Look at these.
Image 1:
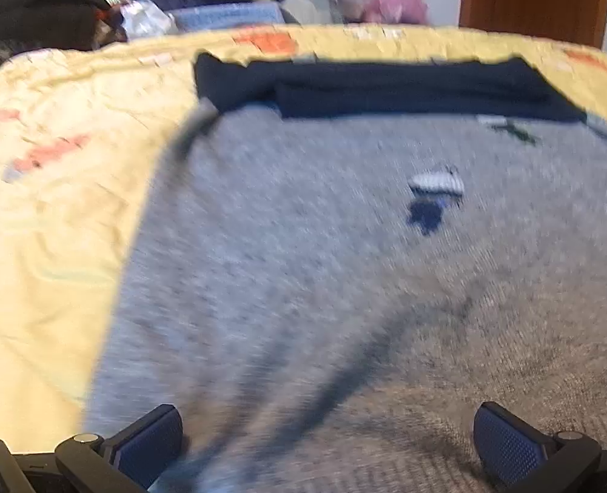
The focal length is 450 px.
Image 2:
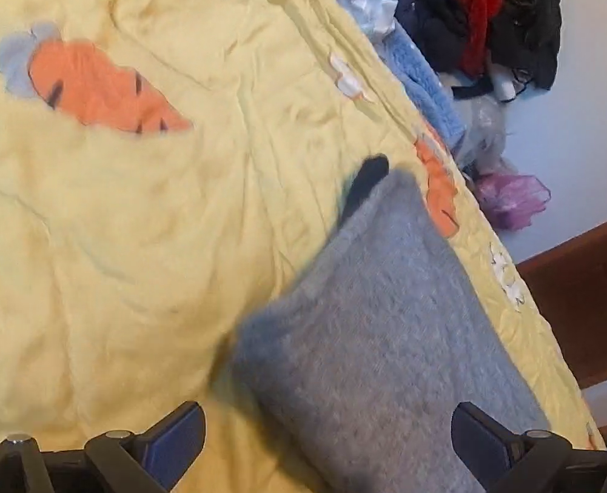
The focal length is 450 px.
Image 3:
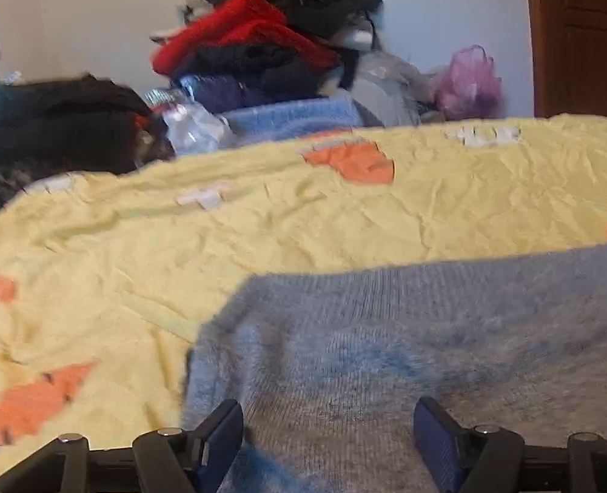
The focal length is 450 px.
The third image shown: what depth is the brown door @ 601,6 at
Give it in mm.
1681 millimetres

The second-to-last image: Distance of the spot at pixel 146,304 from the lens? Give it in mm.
144 millimetres

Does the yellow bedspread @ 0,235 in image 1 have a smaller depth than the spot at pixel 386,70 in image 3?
yes

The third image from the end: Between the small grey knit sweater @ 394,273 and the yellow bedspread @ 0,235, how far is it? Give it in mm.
245 millimetres

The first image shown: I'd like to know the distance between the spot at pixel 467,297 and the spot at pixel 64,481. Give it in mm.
172 millimetres

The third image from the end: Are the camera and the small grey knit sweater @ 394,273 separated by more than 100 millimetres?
yes

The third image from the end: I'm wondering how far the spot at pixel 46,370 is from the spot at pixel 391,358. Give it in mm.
145 millimetres

